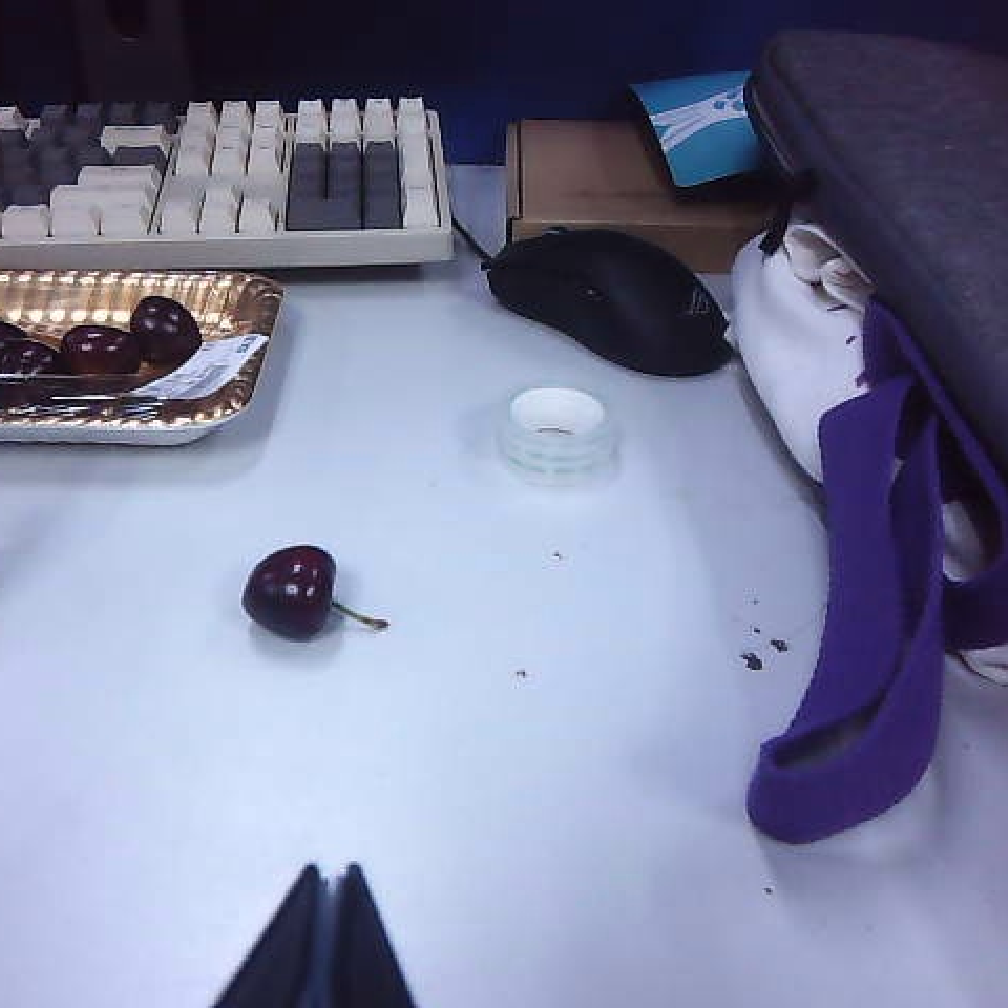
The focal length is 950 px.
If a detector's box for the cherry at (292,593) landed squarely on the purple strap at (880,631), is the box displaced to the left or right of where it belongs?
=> right
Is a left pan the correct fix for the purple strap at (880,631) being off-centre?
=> no
